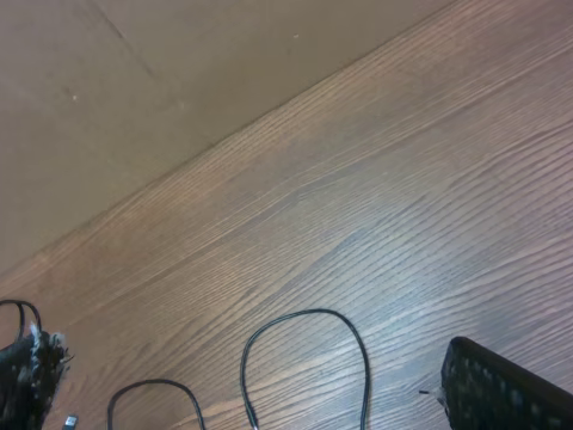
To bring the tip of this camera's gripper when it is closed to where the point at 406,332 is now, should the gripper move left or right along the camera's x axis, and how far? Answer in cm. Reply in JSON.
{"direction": "right", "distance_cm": 15.2}

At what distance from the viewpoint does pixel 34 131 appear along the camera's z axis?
0.490 meters

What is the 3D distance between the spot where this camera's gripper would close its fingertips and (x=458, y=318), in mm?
442

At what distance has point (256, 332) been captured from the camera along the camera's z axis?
0.531 metres

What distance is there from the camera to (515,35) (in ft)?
1.886

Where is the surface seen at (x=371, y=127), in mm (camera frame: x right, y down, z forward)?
(126, -131, 589)

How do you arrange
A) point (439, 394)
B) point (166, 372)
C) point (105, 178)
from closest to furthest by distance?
point (439, 394)
point (166, 372)
point (105, 178)

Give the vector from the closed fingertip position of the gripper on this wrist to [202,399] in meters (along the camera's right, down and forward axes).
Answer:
(-0.107, 0.217, 0.425)

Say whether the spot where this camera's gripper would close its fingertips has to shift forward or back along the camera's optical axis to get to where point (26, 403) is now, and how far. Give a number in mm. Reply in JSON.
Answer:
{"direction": "back", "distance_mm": 19}

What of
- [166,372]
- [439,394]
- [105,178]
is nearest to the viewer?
[439,394]

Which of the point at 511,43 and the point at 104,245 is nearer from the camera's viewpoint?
the point at 511,43

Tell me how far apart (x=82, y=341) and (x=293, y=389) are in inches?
13.96

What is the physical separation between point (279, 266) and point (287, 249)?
28mm

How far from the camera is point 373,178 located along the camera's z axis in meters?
0.561

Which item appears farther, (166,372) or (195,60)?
(166,372)

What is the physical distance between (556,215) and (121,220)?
637 millimetres

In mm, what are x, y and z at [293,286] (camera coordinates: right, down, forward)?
(8, 98, 540)

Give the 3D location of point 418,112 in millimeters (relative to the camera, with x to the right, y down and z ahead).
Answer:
(190, -148, 575)

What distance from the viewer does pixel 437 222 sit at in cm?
51.7

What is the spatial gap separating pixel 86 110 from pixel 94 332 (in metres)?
0.348

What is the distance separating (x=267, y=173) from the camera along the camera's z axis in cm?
61.1

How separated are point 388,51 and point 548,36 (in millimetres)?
211

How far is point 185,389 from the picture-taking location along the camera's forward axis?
1.737ft

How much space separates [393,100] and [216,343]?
1.444 ft

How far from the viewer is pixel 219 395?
0.516 meters

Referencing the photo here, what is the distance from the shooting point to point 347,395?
0.476 meters

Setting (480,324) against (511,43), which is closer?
(480,324)
